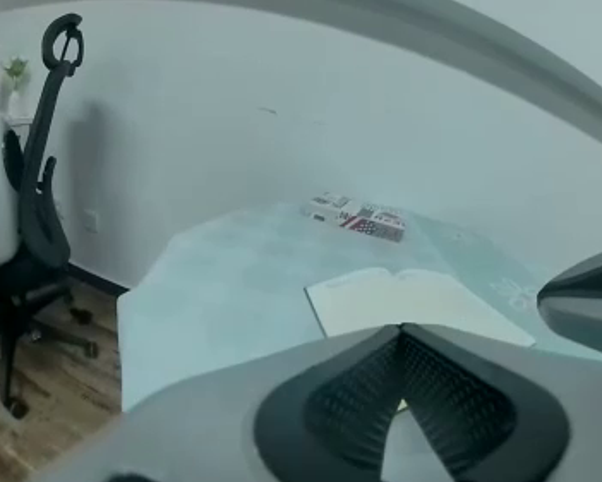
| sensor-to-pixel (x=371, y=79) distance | 0.771 metres. |
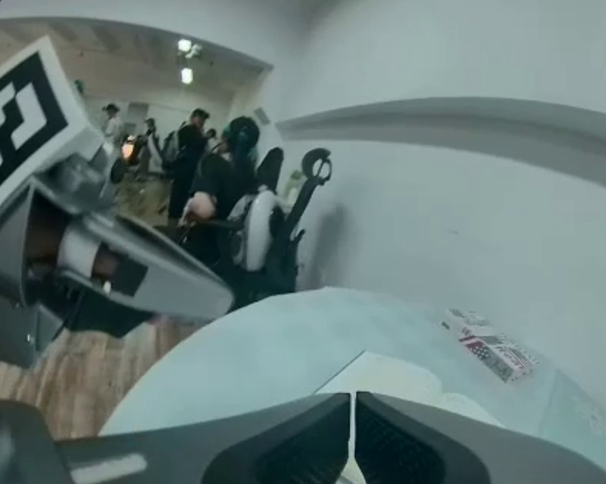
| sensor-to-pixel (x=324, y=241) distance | 1.657 metres. |
